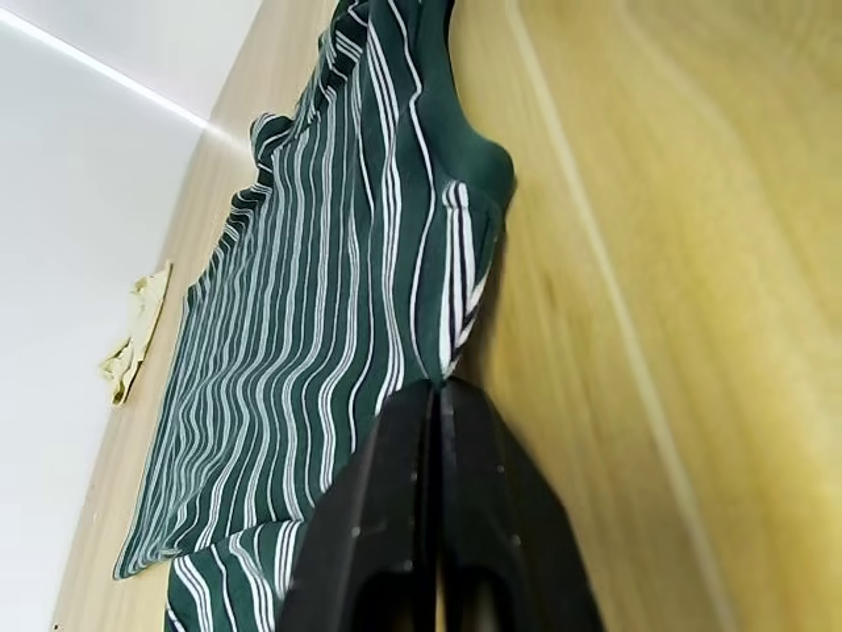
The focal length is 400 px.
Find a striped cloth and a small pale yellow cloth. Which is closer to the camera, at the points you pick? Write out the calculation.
Striped cloth: at (334, 296), depth ~ 15.4 cm
Small pale yellow cloth: at (121, 365), depth ~ 60.8 cm
Comparison: 15.4 < 60.8
Answer: striped cloth
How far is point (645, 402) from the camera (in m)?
0.074
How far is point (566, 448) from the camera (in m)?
0.082
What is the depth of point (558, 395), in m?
0.085
